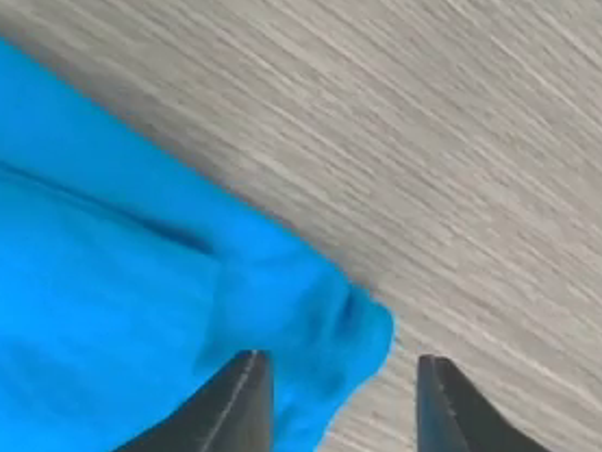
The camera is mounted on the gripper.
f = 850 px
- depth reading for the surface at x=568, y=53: 265 mm
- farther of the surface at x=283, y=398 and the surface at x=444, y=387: The surface at x=283, y=398
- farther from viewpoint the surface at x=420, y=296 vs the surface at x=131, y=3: The surface at x=420, y=296
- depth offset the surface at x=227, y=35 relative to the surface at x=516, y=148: -42 mm
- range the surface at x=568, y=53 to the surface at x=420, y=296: 90 mm
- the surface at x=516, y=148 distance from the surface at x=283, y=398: 105 mm
